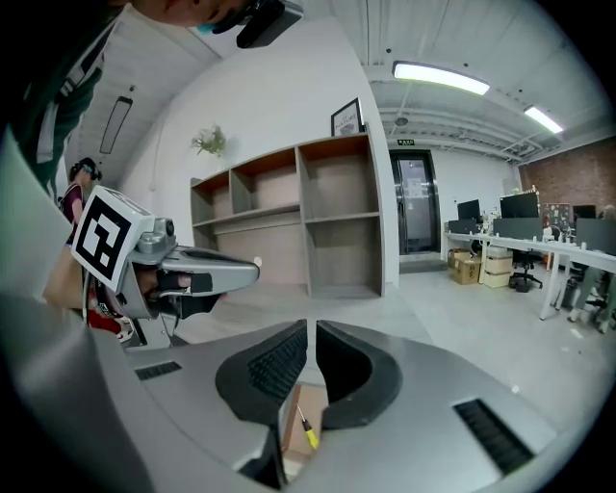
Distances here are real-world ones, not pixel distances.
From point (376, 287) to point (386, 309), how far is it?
5.70 inches

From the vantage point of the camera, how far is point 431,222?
2.562 m

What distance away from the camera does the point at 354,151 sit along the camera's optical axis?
479 millimetres

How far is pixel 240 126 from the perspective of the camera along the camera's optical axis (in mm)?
605

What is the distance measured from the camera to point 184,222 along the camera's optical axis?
2.612ft

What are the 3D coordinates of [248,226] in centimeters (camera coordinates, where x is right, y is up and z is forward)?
(-30.6, 10.7, 66.4)

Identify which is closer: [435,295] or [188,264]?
[188,264]

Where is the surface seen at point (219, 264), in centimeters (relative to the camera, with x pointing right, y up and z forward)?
(-8.7, -1.5, 12.3)

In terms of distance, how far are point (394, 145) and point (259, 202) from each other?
3123mm

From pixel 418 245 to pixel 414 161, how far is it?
1.832 meters

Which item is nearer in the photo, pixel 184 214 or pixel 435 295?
pixel 184 214

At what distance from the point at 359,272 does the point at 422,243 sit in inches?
120.81

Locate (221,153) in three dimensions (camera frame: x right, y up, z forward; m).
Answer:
(-0.451, 0.478, 0.579)

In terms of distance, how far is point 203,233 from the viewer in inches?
26.07

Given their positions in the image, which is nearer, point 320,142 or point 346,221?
point 320,142

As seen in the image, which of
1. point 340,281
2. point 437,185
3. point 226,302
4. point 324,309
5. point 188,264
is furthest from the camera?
point 437,185

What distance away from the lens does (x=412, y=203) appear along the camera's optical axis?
103.55 inches

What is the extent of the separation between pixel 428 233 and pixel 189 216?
12.514 feet

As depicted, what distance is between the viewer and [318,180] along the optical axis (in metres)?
0.556

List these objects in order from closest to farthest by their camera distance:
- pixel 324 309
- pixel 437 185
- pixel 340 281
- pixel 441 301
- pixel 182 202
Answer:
pixel 324 309, pixel 340 281, pixel 182 202, pixel 441 301, pixel 437 185

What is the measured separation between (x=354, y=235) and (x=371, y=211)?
0.366 ft

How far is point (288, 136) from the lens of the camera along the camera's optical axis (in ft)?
1.825

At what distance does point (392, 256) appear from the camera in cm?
52.7
